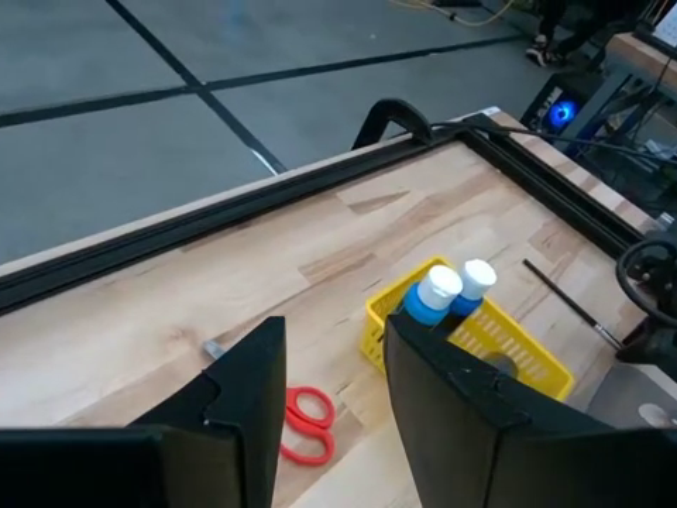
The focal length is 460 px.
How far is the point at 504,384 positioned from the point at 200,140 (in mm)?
2003

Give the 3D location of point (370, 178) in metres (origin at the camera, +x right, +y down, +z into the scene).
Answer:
(0.038, -0.095, 0.582)

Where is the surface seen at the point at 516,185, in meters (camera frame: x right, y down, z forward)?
(0.261, -0.101, 0.696)

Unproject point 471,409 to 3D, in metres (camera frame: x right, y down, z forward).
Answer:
(0.019, 0.022, 0.067)

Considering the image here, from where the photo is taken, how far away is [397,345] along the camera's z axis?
0.10 metres

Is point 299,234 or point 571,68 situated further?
point 571,68

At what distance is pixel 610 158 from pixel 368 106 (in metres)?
1.30

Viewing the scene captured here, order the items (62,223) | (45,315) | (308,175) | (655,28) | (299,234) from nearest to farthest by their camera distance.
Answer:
(45,315) < (299,234) < (308,175) < (62,223) < (655,28)

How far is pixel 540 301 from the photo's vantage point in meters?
0.53

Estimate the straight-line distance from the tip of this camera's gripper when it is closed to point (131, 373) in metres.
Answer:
0.26

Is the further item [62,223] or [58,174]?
[58,174]

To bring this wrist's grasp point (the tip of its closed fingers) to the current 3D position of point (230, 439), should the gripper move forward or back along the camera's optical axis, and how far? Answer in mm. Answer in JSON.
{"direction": "back", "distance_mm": 58}

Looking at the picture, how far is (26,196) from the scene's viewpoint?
140.0 centimetres

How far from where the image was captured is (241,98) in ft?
7.36

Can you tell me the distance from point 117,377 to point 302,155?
6.058ft

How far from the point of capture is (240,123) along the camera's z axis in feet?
6.84

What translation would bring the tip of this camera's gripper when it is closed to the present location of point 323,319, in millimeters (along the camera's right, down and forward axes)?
(-15, 38, 299)

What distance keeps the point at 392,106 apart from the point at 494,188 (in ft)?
0.61

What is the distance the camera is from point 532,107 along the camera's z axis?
8.292ft

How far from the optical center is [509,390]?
7.1cm

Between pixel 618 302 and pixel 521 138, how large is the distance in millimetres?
342

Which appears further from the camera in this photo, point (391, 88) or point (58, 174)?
point (391, 88)

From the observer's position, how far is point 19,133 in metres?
1.57

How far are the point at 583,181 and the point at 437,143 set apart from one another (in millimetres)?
270

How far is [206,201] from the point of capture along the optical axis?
0.45 metres

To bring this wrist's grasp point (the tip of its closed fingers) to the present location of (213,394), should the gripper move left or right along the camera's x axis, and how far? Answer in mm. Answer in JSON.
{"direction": "left", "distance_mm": 19}

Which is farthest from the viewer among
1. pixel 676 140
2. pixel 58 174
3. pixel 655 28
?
pixel 676 140
